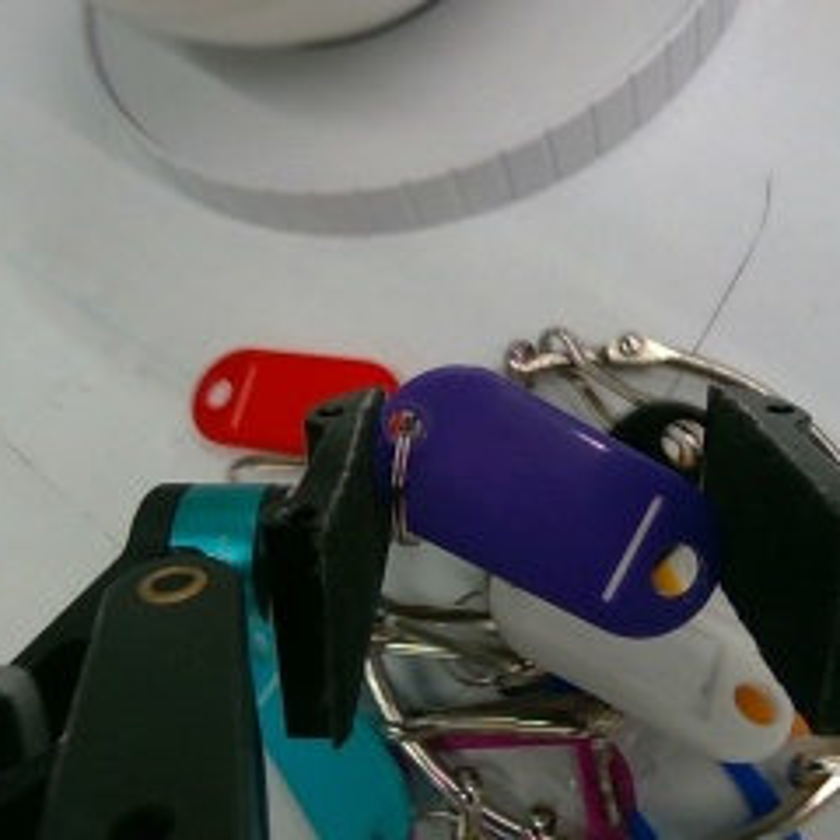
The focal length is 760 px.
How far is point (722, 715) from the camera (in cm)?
8.9
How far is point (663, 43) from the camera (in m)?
0.152
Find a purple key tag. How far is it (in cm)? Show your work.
Location: (516, 488)
Edges: (509, 579), (584, 425)
Size in the image = sqrt((584 - 509)^2 + (579 - 425)^2) = 171 px
Physical size: about 1.9 cm
Distance = focal length * physical size / size in the image = 760 * 1.9 / 171 = 8.4 cm
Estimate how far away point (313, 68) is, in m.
0.170
